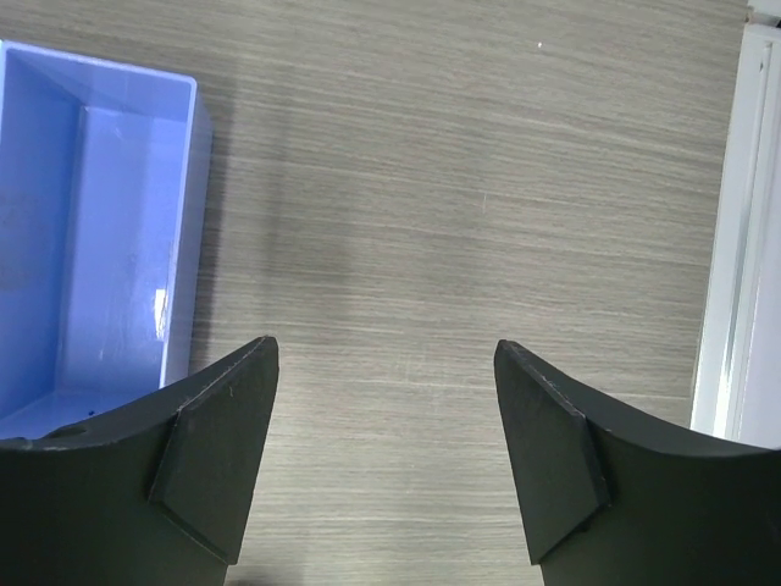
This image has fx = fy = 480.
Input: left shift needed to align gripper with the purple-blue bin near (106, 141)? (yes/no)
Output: Yes.
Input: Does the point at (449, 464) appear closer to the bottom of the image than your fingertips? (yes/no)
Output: Yes.
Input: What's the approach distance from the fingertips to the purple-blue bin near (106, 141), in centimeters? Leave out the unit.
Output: 14.9
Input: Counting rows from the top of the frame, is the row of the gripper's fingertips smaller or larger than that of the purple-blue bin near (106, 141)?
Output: Larger.
